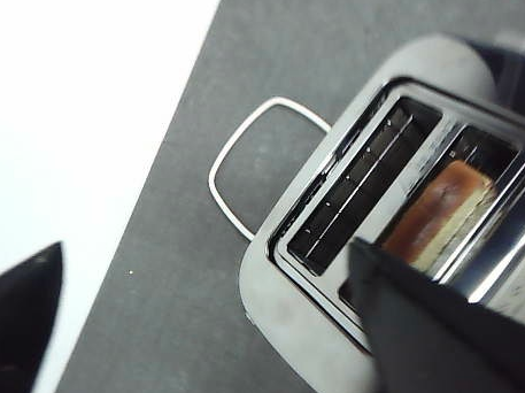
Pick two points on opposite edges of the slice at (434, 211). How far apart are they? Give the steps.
Actual size ~ 3.4 cm
Edges: (418, 198), (463, 236)
Size in pixels = sqrt((463 - 418)**2 + (236 - 198)**2) = 59 px
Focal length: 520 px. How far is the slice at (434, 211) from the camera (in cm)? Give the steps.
Distance = focal length * actual size / size in pixels = 520 * 3.4 / 59 = 30.0 cm
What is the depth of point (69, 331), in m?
0.731
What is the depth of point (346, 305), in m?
0.338
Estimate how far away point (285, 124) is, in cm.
66.5
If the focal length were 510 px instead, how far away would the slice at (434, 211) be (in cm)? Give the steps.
Distance = focal length * actual size / size in pixels = 510 * 3.4 / 59 = 29.4 cm
